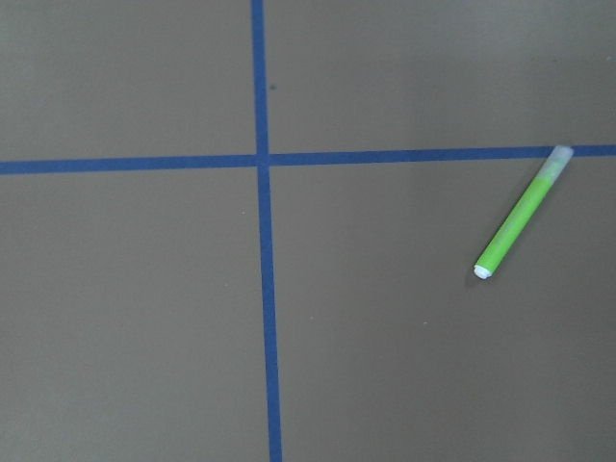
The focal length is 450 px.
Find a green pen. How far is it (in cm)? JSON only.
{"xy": [510, 230], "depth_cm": 37.9}
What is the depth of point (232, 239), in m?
0.366
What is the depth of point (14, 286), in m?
0.348
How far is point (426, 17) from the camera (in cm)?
38.5
